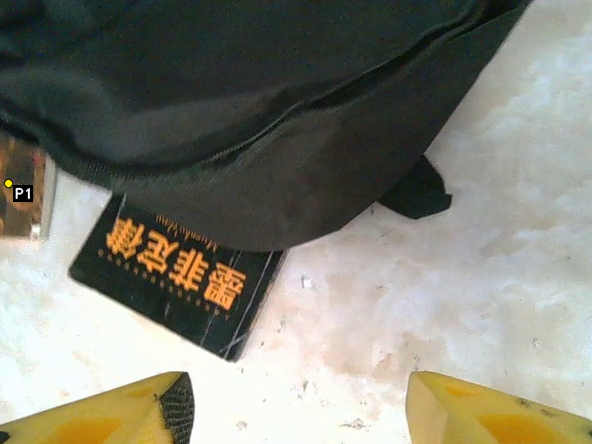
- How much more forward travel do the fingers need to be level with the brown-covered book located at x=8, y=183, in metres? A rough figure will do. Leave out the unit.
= 0.27
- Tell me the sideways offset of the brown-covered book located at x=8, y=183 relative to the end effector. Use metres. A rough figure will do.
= 0.26 to the left
